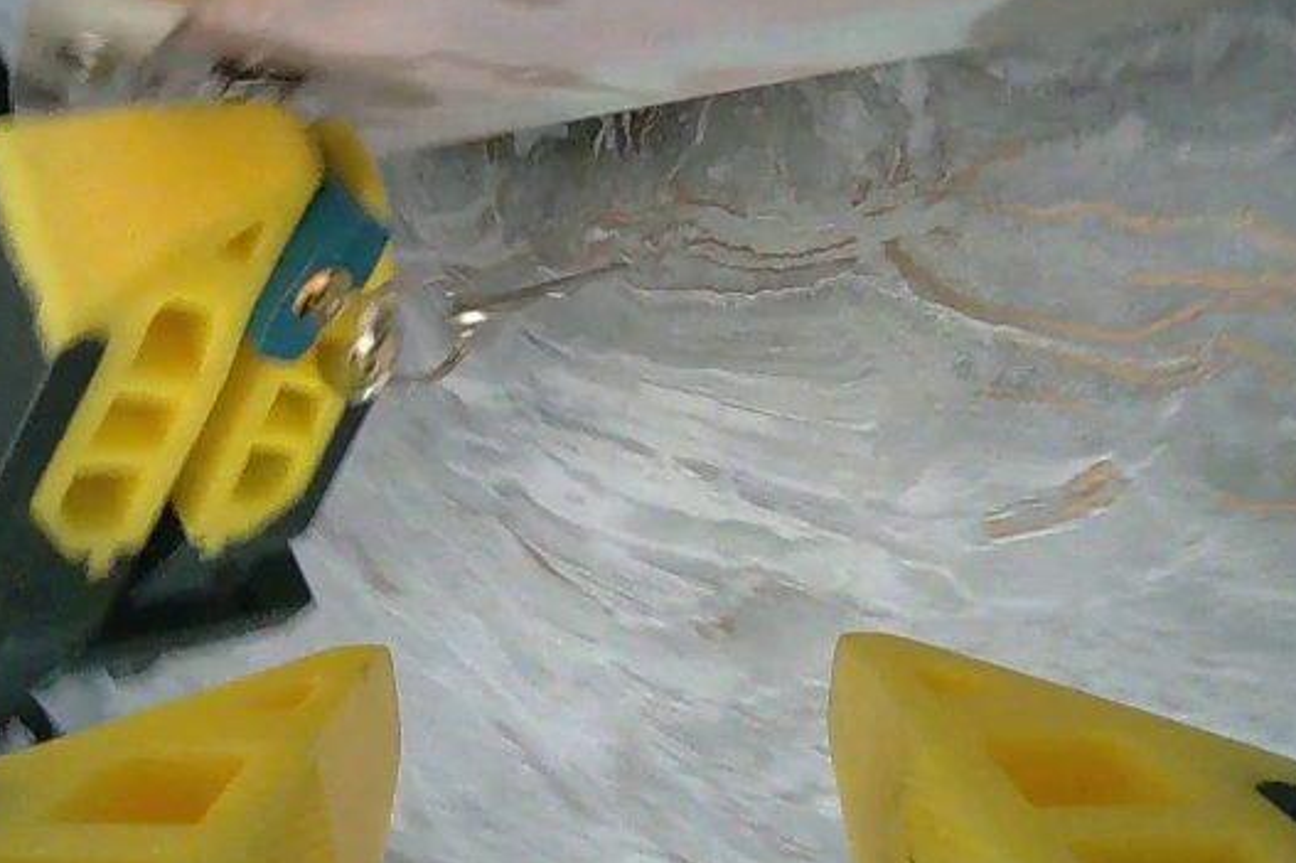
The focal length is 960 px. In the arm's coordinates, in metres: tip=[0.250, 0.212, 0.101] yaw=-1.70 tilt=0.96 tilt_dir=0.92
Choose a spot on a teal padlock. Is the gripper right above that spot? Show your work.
Teal padlock: pixel (325, 261)
Where the gripper would land: (1050, 535)
Offset right in the image ≈ -0.049 m
Offset up in the image ≈ 0.043 m
Image right, in the arm's axes = (cos(yaw), sin(yaw)) = (cos(-1.70), sin(-1.70)) = (-0.129, -0.992)
Image up, in the arm's axes = (-sin(yaw), cos(yaw)) = (0.992, -0.129)
Move = offset right * image right + offset up * image up = -0.049 * (-0.129, -0.992) + 0.043 * (0.992, -0.129) = (0.049, 0.043) m
Target = tip + move = (0.250, 0.212) + (0.049, 0.043) = (0.299, 0.255) m
Length of the move = sqrt(0.049^2 + 0.043^2) = 0.065 m
Lined up (within 0.02 m)? 0.065 >= 0.02, so no
